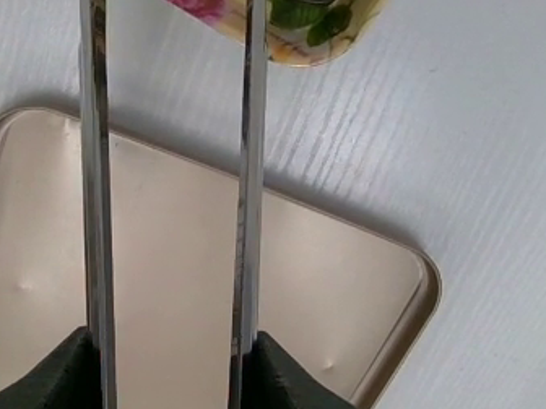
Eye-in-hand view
Question: How far away from the viewer does the surface at (281,51) sit?
Answer: ~0.215m.

Question: How far away from the viewer does the surface at (49,387) sit?
Answer: ~0.101m.

Question: How far away from the viewer does the surface at (463,278) sit?
Answer: ~0.271m.

Question: How far away from the viewer does the surface at (447,353) sit?
Answer: ~0.284m.

Question: How far away from the viewer does the surface at (223,304) sit?
Answer: ~0.262m.

